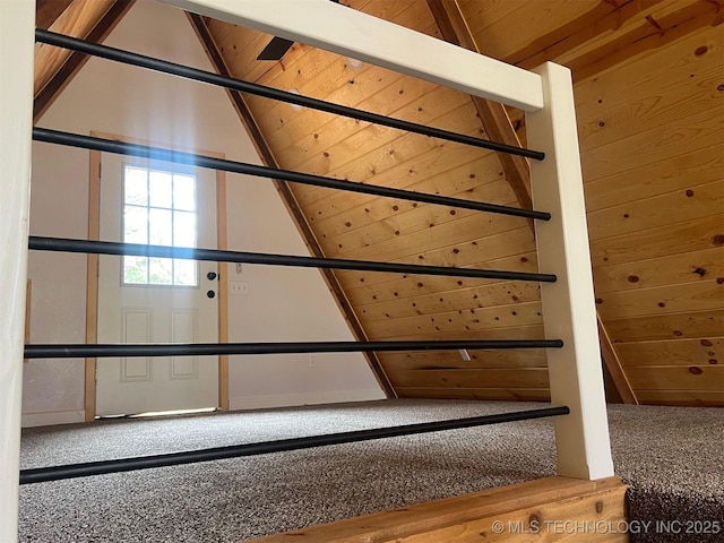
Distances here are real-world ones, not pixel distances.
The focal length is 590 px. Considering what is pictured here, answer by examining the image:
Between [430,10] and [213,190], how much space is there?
2243 millimetres

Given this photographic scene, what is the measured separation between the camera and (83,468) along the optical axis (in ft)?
2.11

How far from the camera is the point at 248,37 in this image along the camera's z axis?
3.43 meters

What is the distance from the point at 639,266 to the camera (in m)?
2.39

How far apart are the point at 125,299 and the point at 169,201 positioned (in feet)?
2.38

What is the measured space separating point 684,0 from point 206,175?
3103 millimetres

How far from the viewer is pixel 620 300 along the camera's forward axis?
8.31 ft

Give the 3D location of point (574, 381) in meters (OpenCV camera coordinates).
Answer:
(0.38, 0.20, 1.07)

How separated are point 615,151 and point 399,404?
2.00m

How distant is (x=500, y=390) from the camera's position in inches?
136

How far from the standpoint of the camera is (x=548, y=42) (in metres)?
2.16

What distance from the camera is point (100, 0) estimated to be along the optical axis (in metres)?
2.09

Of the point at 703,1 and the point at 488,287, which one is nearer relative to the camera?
the point at 703,1

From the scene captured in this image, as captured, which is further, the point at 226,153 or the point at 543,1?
the point at 226,153

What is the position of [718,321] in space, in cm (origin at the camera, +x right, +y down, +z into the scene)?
(139, 20, 229)

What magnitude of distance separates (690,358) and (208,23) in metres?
3.32

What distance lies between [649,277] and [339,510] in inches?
76.0

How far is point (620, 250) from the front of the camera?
2406mm

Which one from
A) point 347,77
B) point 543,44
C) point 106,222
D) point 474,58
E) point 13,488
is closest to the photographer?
point 13,488

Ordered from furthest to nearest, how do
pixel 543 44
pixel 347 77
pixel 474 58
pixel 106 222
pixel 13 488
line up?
pixel 106 222, pixel 347 77, pixel 543 44, pixel 474 58, pixel 13 488

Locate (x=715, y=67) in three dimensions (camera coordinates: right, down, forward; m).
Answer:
(1.11, -0.64, 1.85)

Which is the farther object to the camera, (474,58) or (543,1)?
(543,1)

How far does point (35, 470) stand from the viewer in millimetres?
625
